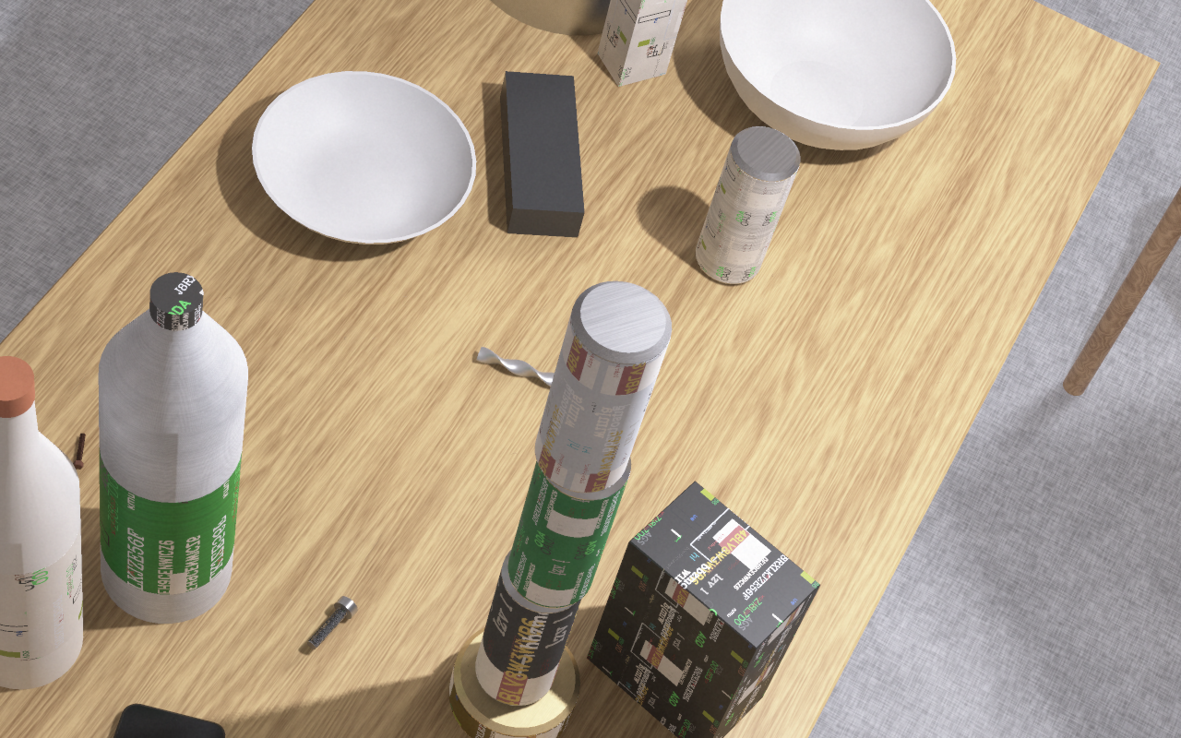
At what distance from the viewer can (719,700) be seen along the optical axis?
1443mm

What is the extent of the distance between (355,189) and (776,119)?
339 millimetres

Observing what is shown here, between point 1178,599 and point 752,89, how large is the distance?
1072 mm

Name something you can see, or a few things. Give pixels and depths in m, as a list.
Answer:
- bolt [79,452]: 1.552 m
- box [699,616]: 1.400 m

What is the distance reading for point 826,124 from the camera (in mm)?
1758

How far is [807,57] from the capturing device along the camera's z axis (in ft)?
6.22

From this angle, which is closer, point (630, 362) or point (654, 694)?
point (630, 362)

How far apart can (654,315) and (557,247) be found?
0.59 meters

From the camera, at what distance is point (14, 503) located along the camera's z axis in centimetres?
128.5

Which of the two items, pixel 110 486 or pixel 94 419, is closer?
pixel 110 486

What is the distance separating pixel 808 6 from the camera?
1896mm

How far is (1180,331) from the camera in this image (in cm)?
279.2

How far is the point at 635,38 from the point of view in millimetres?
1801

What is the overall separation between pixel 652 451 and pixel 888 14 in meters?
0.48

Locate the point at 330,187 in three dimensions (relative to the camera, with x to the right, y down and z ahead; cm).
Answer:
(-20.1, -14.0, 172.7)

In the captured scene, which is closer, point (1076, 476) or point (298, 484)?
point (298, 484)

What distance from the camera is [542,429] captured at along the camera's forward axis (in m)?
1.23

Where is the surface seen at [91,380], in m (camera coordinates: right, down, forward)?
(-0.356, 0.008, 1.593)
